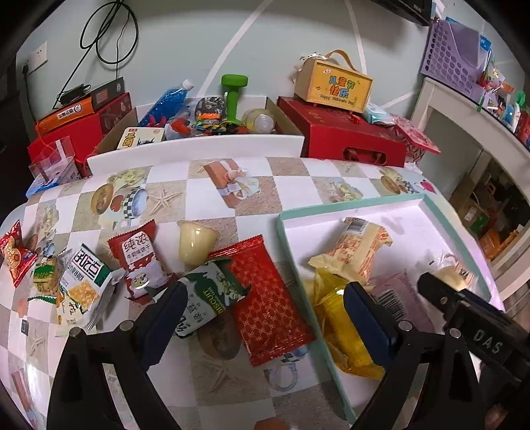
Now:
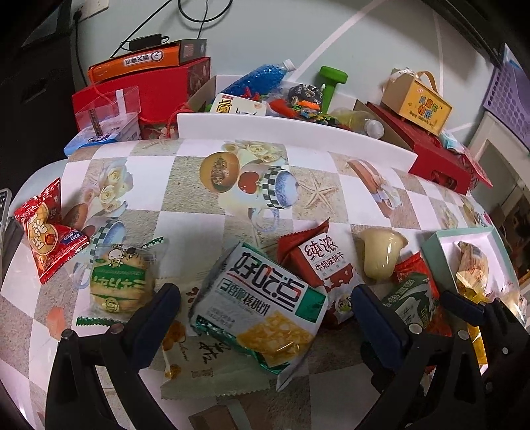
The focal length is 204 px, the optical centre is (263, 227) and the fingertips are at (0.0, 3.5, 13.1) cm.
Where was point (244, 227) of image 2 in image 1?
[109, 235]
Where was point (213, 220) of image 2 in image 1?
[94, 234]
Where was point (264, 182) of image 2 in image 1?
[125, 201]
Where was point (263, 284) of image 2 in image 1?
[83, 265]
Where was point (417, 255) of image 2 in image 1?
[252, 239]
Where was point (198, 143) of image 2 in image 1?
[95, 180]
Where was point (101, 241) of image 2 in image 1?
[42, 255]
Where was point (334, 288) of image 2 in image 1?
[134, 270]
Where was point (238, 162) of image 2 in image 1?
[113, 190]
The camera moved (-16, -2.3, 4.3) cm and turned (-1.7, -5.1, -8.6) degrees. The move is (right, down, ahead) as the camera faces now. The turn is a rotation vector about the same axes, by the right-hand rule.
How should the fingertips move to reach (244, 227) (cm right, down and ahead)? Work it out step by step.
Same point in image 1: (109, 235)
Lens distortion: too large to triangulate
Depth ≈ 17.6 cm
Right of the camera = (x − centre x) × depth ÷ focal length = (244 − 263) × 17.6 ÷ 204 = -1.6 cm
Down from the camera = (y − centre y) × depth ÷ focal length = (227 − 227) × 17.6 ÷ 204 = 0.0 cm
From the fingertips = (right, down, depth) − fingertips = (-1.6, 0.0, 17.6) − (0.0, 3.5, 13.1) = (-1.6, -3.5, 4.5) cm
Between the fingers? no
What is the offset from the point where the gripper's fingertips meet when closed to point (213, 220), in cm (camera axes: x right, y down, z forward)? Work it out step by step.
Same point in image 1: (94, 234)
Lens distortion: too large to triangulate
Depth ≈ 17.5 cm
Right of the camera ≈ -4.5 cm
Down from the camera ≈ -0.6 cm
From the fingertips = (right, down, depth) − fingertips = (-4.5, -0.6, 17.5) − (0.0, 3.5, 13.1) = (-4.5, -4.1, 4.4) cm
Between the fingers? no
